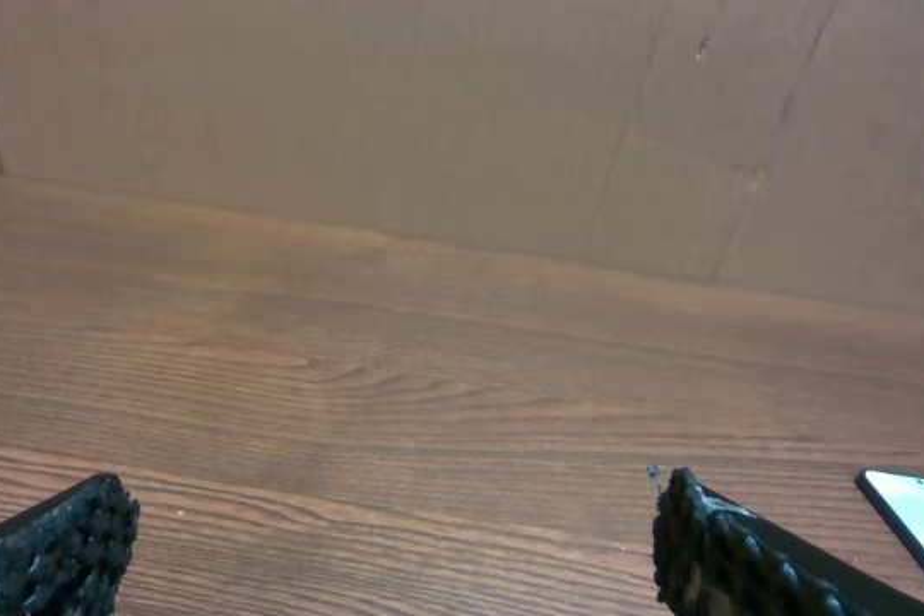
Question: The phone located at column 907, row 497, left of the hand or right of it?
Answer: right

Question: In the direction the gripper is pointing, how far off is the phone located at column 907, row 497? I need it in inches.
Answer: approximately 7 inches

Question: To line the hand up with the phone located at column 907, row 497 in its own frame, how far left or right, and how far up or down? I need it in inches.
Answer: right 13 inches and down 7 inches

